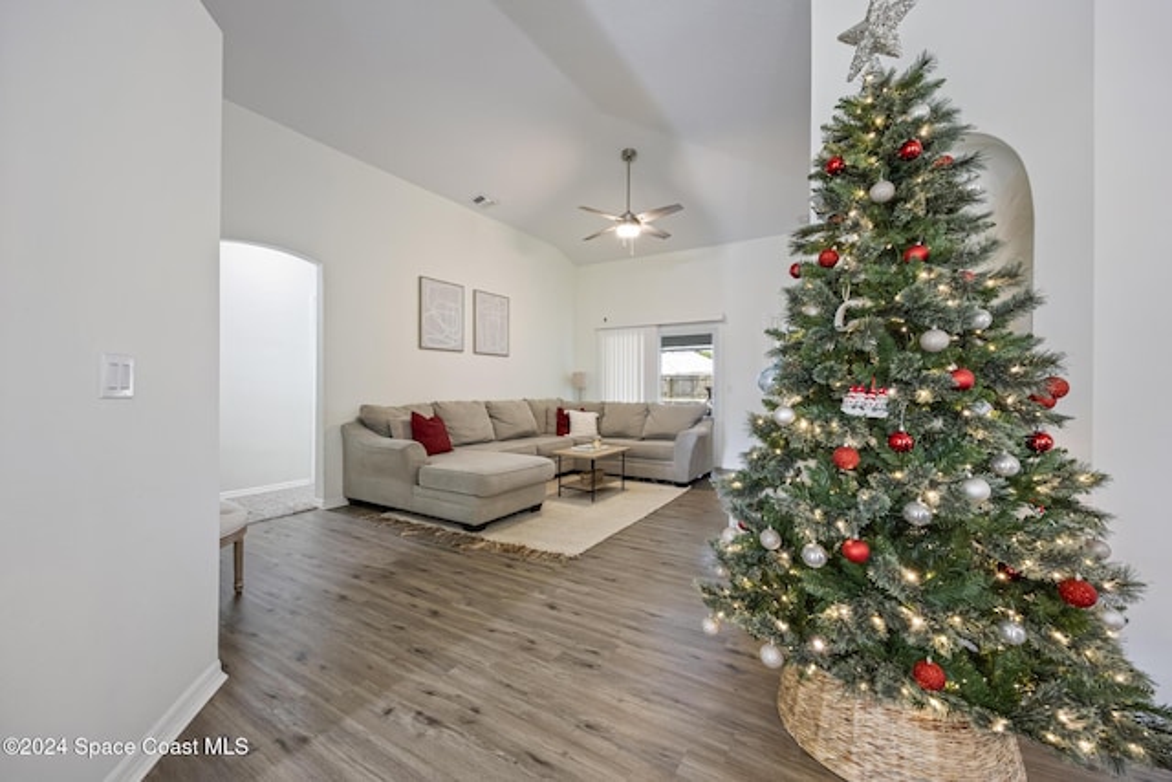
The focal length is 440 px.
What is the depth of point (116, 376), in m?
1.194
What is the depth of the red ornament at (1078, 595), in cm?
106.1
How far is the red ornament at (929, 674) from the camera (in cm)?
106.3
